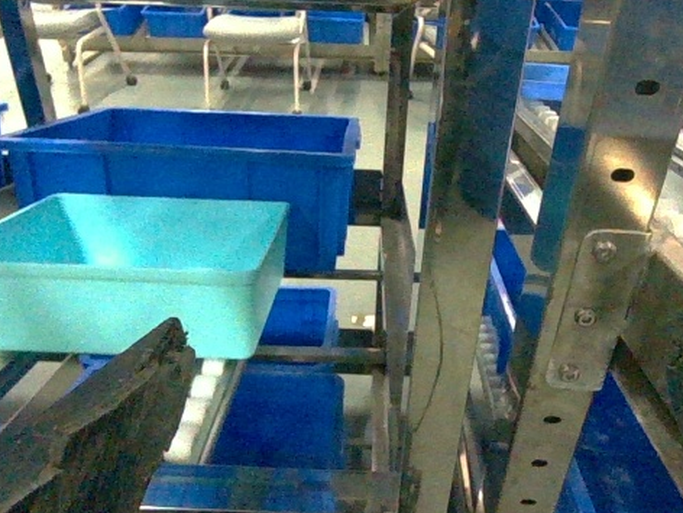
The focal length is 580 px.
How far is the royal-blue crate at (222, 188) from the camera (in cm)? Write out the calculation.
Actual size ≈ 47.4 cm
Endpoints: (14, 179), (351, 195)
Apparent size = √((351 − 14)² + (195 − 179)²) = 337 px
Depth = focal length × actual size ÷ apparent size = 580 × 47.4 ÷ 337 = 81.6 cm
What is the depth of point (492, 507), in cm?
47.8
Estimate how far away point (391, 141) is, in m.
1.006
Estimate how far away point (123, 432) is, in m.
0.075
